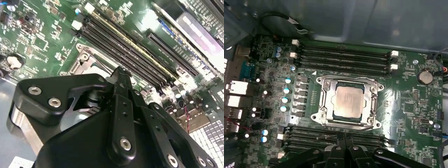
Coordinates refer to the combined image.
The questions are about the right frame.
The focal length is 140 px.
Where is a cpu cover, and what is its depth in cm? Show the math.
Pixel: (326, 91)
Edge pixels: (320, 100), (376, 105)
Span in the image = sqrt((376 - 320)^2 + (105 - 100)^2) = 56 px
Physical span: about 8.2 cm
Distance = focal length * physical span / span in the image = 140 * 8.2 / 56 = 20.5 cm
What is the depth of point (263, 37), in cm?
22.2
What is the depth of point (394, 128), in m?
0.202
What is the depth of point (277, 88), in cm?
20.9
